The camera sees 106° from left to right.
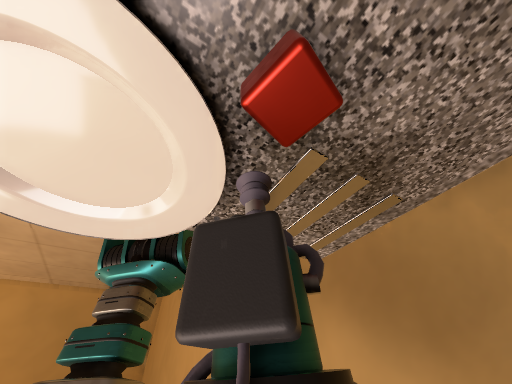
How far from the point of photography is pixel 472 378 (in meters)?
0.350

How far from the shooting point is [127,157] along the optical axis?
179mm

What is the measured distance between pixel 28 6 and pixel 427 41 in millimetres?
232

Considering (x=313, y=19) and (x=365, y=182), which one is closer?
(x=313, y=19)

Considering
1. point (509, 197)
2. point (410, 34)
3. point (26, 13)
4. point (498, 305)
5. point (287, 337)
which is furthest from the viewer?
point (509, 197)

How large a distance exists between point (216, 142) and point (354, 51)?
0.116 metres

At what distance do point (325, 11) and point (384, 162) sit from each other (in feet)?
0.497

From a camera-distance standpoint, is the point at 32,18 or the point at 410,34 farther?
the point at 410,34

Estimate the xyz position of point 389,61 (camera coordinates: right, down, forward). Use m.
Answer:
(0.095, -0.093, 0.137)

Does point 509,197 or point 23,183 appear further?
point 509,197

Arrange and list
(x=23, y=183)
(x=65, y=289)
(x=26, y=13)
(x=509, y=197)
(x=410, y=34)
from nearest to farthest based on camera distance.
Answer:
(x=26, y=13) → (x=410, y=34) → (x=23, y=183) → (x=509, y=197) → (x=65, y=289)

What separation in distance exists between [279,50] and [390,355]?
25.96 inches

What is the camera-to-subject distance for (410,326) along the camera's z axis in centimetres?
44.6

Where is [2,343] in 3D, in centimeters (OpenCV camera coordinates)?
(-293.5, 175.4, 224.4)

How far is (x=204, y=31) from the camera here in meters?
0.120

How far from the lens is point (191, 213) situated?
225 mm

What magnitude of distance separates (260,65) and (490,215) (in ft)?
1.847

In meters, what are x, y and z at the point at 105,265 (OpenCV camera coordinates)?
(-0.443, 0.217, 0.571)

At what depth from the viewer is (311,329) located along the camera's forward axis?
70 mm

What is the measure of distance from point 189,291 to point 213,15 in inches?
5.75

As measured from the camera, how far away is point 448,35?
0.128 metres

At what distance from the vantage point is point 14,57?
121 mm

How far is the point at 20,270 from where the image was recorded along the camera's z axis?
238.7cm
